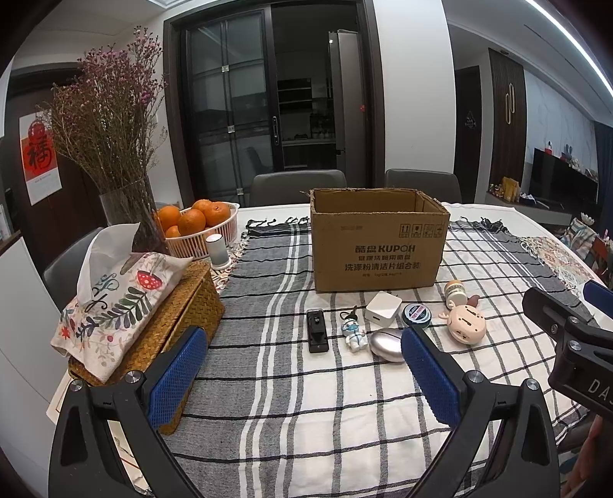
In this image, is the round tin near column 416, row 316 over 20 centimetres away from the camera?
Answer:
yes
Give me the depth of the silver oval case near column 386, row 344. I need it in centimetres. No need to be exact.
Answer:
28 centimetres
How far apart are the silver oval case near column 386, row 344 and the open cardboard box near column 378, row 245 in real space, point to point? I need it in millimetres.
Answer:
152 millimetres
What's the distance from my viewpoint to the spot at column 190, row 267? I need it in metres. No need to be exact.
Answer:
0.35 metres
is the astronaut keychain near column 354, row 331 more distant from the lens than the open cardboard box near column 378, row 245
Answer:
no
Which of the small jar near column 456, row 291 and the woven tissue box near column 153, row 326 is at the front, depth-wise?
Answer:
the woven tissue box
